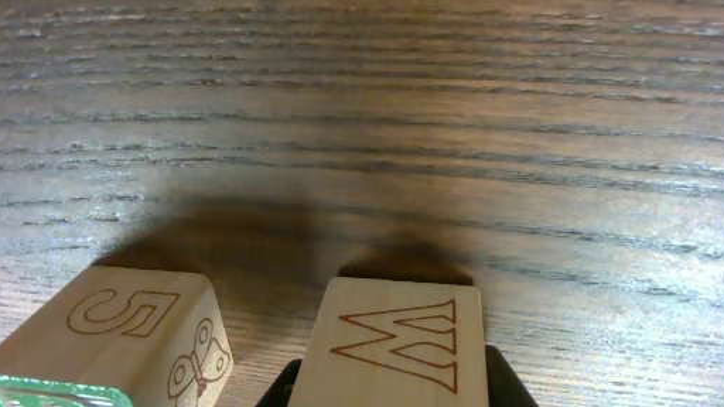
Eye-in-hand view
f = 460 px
How far apart, point to point, are the spot at column 159, row 88 and the spot at column 437, row 103 in centimeters?
=> Approx. 4.7 cm
From the camera, how far is the spot at column 219, row 0 in centimeters?
=> Approx. 7.2 cm
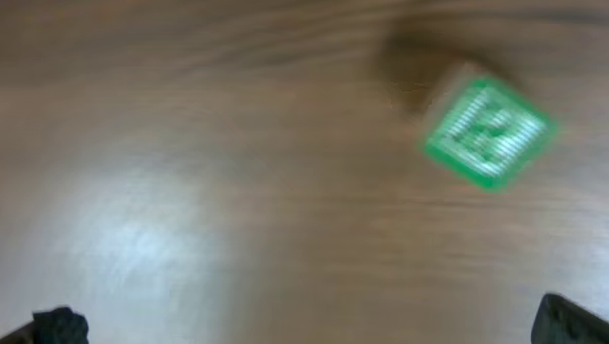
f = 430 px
How far apart, point to point, are the spot at column 286, row 266 and the spot at column 449, row 31 in centimeters?
=> Approx. 13.3 cm
From the camera, how far is the spot at column 410, row 310 in centimeters?
=> Approx. 21.1 cm
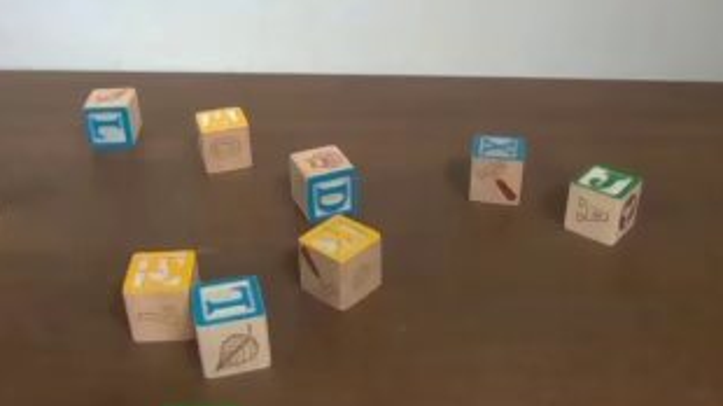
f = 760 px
How far apart, point to point, are the spot at column 567, row 271 and the spot at column 602, row 297 in centimeters?
=> Approx. 2.4 cm
From the camera, how far is the spot at column 31, row 344 in centimeters?
=> Approx. 35.8 cm
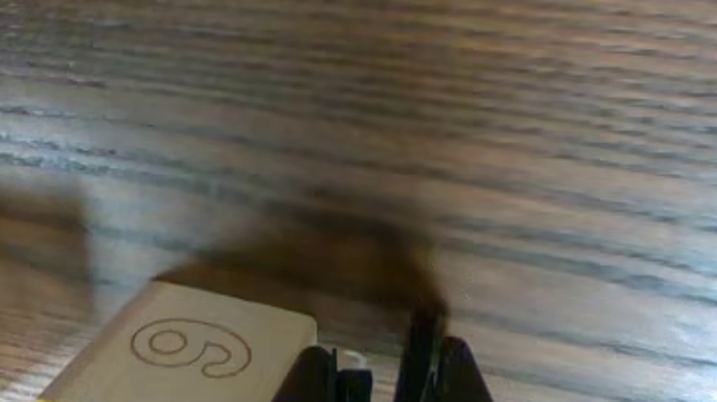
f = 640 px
How far apart, point to point, are the spot at column 381, row 383 and the spot at column 115, row 42 in centimeters?
=> Approx. 6.9 cm
From the camera, how far is the spot at column 175, row 22 in centimeters?
=> Approx. 9.1 cm
